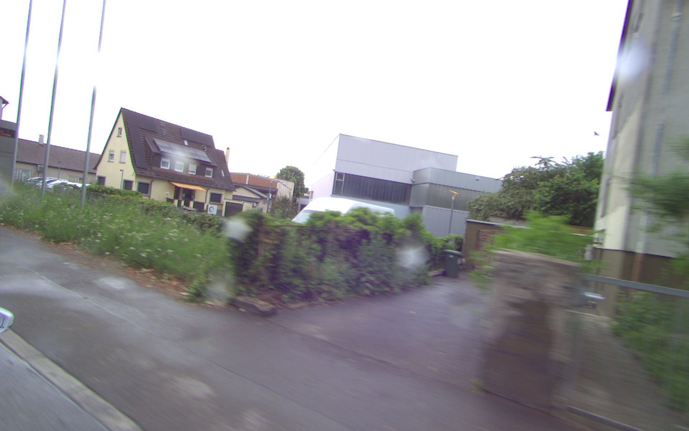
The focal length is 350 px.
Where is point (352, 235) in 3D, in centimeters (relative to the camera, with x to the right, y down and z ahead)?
(15, 22, 810)

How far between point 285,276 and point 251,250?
2.59 feet

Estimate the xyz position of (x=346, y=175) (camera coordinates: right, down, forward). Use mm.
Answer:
(17, -6393, 47008)

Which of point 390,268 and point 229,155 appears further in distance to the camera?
point 229,155

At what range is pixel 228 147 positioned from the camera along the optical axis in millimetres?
53444

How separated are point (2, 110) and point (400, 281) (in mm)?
54624

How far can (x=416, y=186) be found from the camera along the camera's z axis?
4773cm

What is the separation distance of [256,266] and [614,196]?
447 inches

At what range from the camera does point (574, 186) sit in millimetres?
20031

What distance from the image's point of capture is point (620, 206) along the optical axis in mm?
9697

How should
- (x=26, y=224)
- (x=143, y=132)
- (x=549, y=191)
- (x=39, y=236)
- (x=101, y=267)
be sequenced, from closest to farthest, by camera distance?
(x=101, y=267) < (x=39, y=236) < (x=26, y=224) < (x=549, y=191) < (x=143, y=132)

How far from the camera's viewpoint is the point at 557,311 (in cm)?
312

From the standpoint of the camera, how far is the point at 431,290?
406 inches

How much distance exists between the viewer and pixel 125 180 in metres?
39.2

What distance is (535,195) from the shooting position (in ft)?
75.4

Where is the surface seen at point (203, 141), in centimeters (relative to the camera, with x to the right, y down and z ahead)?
(-1957, -1104, 4872)

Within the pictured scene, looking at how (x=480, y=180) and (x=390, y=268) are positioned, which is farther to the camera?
(x=480, y=180)

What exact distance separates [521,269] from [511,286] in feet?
0.62

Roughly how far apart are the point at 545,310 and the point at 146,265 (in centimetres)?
648

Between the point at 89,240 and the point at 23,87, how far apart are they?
10.1m

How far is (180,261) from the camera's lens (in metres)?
6.26

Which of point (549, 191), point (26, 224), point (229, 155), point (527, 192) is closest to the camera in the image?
point (26, 224)

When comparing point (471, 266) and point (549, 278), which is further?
point (471, 266)
